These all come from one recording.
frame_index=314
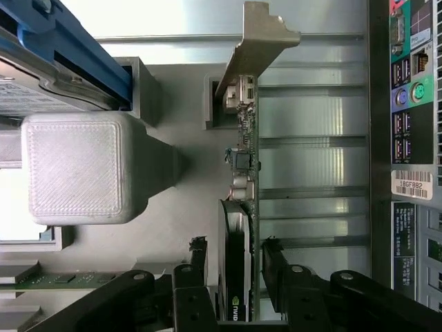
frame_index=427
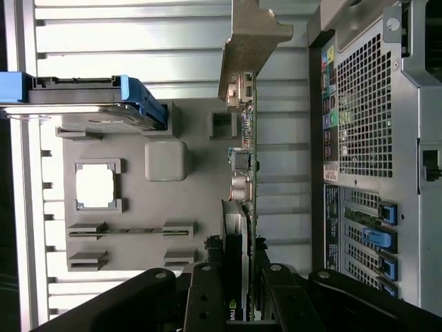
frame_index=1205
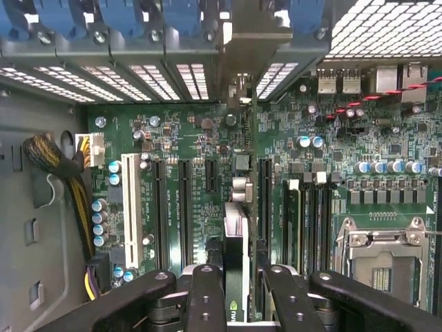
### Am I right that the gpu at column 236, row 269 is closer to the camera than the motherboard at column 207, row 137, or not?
yes

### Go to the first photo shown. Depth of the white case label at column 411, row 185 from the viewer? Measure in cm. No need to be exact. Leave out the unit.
18

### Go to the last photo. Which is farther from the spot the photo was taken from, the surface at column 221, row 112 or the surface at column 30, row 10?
surface at column 221, row 112

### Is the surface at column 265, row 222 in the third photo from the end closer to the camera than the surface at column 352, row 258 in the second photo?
yes

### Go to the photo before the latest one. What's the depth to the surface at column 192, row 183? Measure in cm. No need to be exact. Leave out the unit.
33

